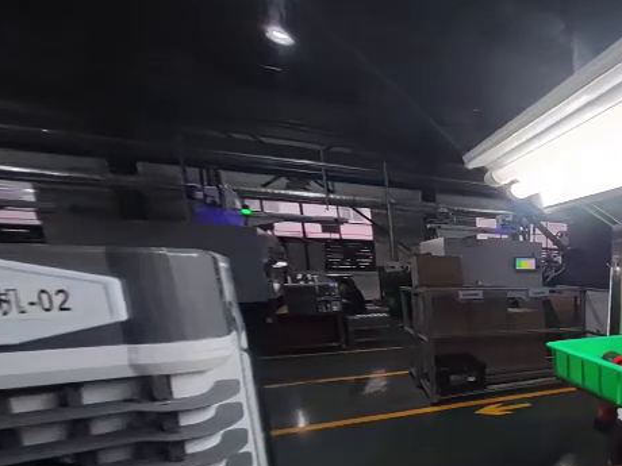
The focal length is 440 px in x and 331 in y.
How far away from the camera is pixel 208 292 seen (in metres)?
0.658

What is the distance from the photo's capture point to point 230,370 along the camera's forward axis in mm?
703

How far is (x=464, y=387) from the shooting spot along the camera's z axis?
366.1cm

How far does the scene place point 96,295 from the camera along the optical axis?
2.065 ft
